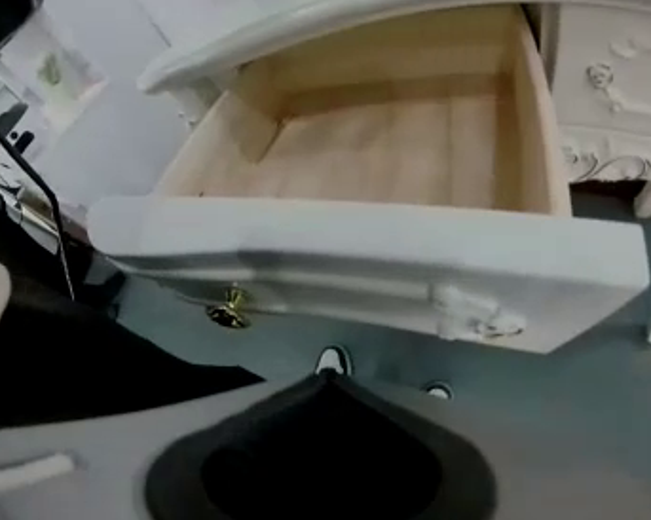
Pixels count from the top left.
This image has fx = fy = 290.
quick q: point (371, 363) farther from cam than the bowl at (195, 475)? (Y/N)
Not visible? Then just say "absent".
absent
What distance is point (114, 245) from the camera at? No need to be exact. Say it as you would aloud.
Eight inches
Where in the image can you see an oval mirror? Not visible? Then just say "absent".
absent
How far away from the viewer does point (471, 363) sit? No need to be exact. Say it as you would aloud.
Twenty-nine inches
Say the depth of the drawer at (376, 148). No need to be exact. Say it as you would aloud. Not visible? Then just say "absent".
Eleven inches
